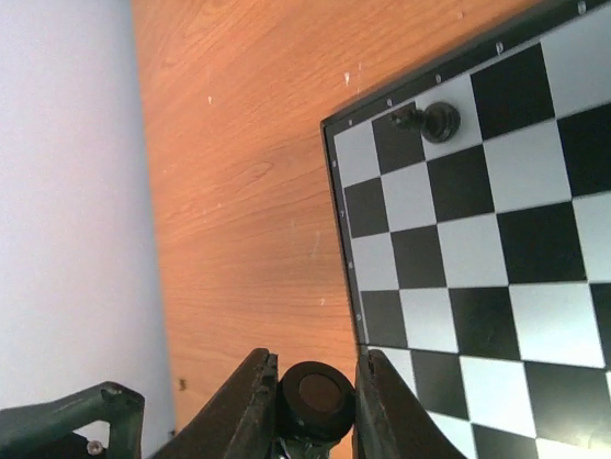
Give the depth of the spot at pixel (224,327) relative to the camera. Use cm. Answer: roughly 45.4 cm
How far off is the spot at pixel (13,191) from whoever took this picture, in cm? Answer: roughly 57.1 cm
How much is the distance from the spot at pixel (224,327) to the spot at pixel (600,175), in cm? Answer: roughly 38.0 cm
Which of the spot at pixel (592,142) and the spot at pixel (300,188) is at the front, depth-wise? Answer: the spot at pixel (592,142)
